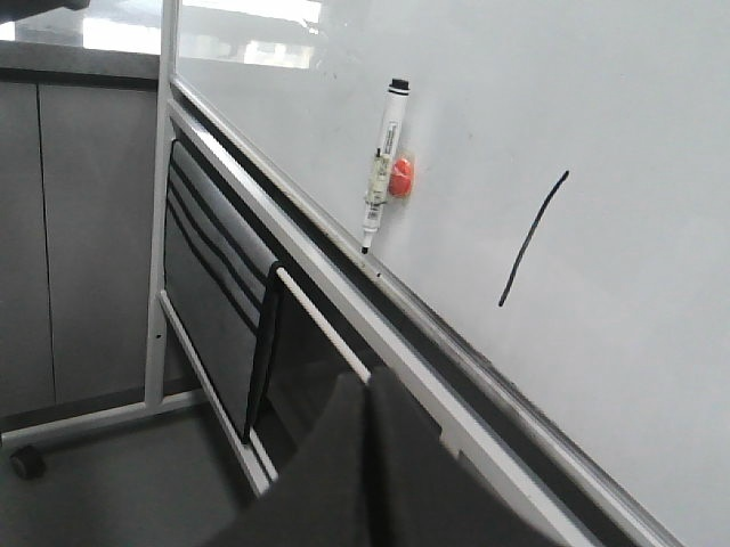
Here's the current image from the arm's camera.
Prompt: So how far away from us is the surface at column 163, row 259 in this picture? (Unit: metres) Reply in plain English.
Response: Looking through the camera, the surface at column 163, row 259 is about 1.042 metres away.

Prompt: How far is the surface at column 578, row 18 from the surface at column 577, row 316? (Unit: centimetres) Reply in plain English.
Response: The real-world distance between the surface at column 578, row 18 and the surface at column 577, row 316 is approximately 15.8 centimetres.

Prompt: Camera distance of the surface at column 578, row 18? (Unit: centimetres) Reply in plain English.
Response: The distance between the lens and the surface at column 578, row 18 is 29.4 centimetres.

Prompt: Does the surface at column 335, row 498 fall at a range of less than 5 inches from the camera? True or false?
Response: True

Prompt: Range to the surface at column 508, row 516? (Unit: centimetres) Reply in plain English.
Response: The surface at column 508, row 516 has a depth from the camera of 6.6 centimetres.

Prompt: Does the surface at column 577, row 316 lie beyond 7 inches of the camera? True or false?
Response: True

